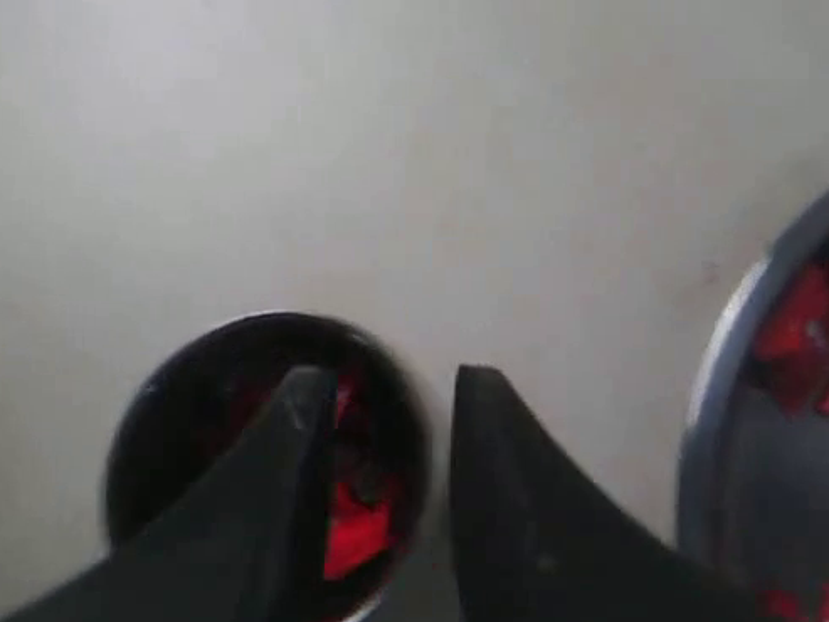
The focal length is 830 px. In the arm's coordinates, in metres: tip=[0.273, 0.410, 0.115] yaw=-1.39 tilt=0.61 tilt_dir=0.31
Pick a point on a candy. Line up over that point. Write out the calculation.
Candy: pixel (359, 530)
Where the gripper would land: (416, 423)
Gap right in the image: about -0.013 m
Gap up in the image: about -0.024 m
Image right, in the arm's axes = (cos(yaw), sin(yaw)) = (cos(-1.39), sin(-1.39)) = (0.180, -0.984)
Image up, in the arm's axes = (-sin(yaw), cos(yaw)) = (0.984, 0.180)
Move = gap right * image right + gap up * image up = -0.013 * (0.180, -0.984) + (-0.024) * (0.984, 0.180) = (-0.026, 0.008) m
Goal = tip + move = (0.273, 0.410) + (-0.026, 0.008) = (0.247, 0.418) m
Length of the move = sqrt((-0.026)^2 + 0.008^2) = 0.027 m
Already lined up (within 0.02 m)? 0.027 >= 0.02, so no
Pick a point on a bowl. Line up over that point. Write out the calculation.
Bowl: pixel (708, 394)
Where the gripper would land: (416, 423)
Gap right in the image: about 0.071 m
Gap up in the image: about 0.007 m
Image right, in the arm's axes = (cos(yaw), sin(yaw)) = (cos(-1.39), sin(-1.39)) = (0.180, -0.984)
Image up, in the arm's axes = (-sin(yaw), cos(yaw)) = (0.984, 0.180)
Move = gap right * image right + gap up * image up = 0.071 * (0.180, -0.984) + 0.007 * (0.984, 0.180) = (0.020, -0.069) m
Goal = tip + move = (0.273, 0.410) + (0.020, -0.069) = (0.293, 0.341) m
Length of the move = sqrt(0.020^2 + (-0.069)^2) = 0.072 m
Already lined up (within 0.02 m)? 0.072 >= 0.02, so no
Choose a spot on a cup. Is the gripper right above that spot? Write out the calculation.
Cup: pixel (138, 426)
Where the gripper would land: (416, 423)
Gap right in the image: about -0.056 m
Gap up in the image: about -0.002 m
Image right, in the arm's axes = (cos(yaw), sin(yaw)) = (cos(-1.39), sin(-1.39)) = (0.180, -0.984)
Image up, in the arm's axes = (-sin(yaw), cos(yaw)) = (0.984, 0.180)
Move = gap right * image right + gap up * image up = -0.056 * (0.180, -0.984) + (-0.002) * (0.984, 0.180) = (-0.012, 0.055) m
Goal = tip + move = (0.273, 0.410) + (-0.012, 0.055) = (0.261, 0.465) m
Length of the move = sqrt((-0.012)^2 + 0.055^2) = 0.056 m
Lined up (within 0.02 m)? 0.056 >= 0.02, so no
